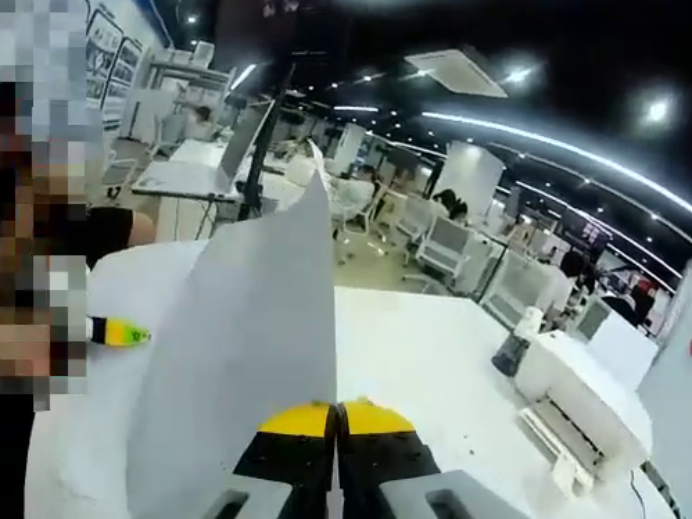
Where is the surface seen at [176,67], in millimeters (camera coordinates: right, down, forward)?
(-2465, -2906, 3103)

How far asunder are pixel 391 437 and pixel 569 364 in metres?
0.604

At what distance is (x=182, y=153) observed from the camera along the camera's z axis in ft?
6.179

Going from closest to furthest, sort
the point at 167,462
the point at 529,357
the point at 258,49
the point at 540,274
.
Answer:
the point at 167,462
the point at 529,357
the point at 258,49
the point at 540,274

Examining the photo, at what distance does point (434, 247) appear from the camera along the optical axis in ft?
9.181

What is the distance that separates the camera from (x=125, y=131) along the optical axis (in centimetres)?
289.5

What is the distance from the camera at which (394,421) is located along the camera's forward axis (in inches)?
3.47

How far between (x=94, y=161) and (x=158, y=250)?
2.564 m

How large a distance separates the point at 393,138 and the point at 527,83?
3029 millimetres

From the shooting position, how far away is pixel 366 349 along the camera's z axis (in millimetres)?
540

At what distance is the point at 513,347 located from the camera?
0.610 meters

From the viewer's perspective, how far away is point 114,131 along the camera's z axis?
2.647 m

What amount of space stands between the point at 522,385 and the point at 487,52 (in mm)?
2868

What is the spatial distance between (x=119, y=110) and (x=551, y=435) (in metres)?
4.625

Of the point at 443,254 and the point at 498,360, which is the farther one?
the point at 443,254

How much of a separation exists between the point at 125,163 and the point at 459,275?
142.27 inches

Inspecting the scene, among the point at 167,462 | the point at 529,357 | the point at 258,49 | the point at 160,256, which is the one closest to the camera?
the point at 167,462

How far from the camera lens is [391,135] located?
4.962 metres

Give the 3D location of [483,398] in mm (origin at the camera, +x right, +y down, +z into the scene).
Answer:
(283, 280, 500)

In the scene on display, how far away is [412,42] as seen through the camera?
2.494 metres

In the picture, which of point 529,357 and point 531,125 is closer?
point 529,357

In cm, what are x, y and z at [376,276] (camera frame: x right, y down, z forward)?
(31.5, 17.8, 300.5)

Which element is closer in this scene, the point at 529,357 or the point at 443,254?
the point at 529,357
